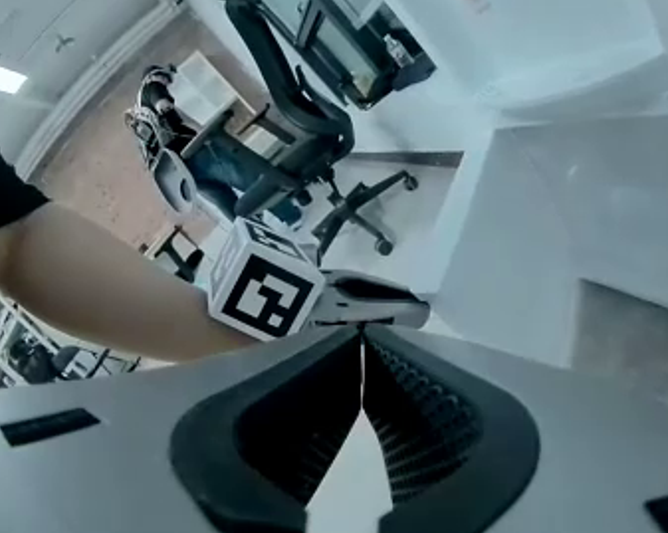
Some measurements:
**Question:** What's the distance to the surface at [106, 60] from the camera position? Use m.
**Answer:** about 2.36 m

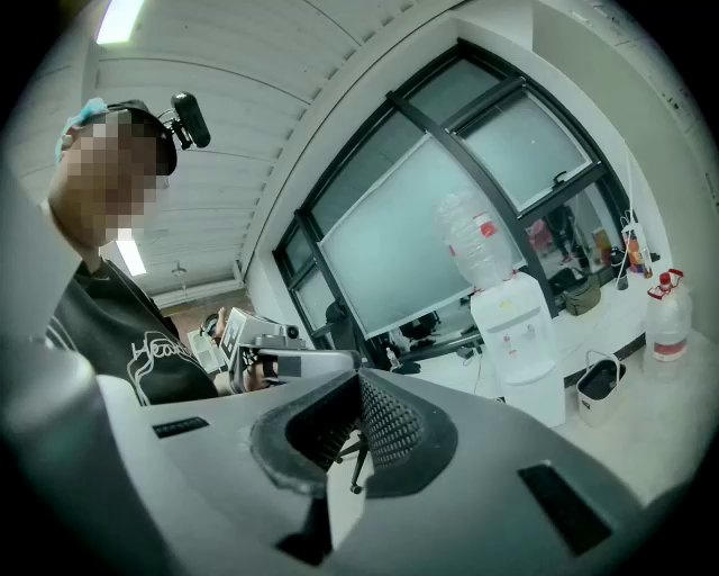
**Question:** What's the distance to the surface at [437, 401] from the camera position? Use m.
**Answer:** about 0.06 m

